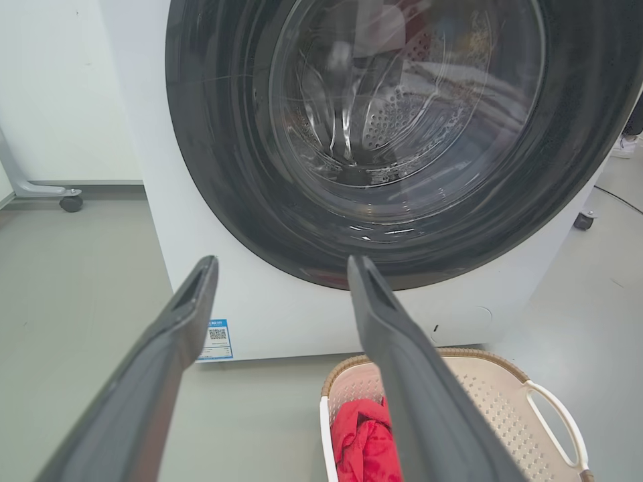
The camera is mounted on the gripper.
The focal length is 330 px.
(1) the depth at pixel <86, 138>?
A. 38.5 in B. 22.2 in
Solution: A. 38.5 in
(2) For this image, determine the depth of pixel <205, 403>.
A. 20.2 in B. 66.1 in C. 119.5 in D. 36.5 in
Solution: A. 20.2 in
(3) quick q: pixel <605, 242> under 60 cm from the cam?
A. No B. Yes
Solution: A. No
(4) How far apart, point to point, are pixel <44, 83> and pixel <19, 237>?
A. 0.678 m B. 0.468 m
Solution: B. 0.468 m
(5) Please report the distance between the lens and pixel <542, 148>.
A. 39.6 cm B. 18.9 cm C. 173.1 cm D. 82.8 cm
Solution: A. 39.6 cm
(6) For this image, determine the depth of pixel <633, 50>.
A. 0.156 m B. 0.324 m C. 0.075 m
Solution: B. 0.324 m
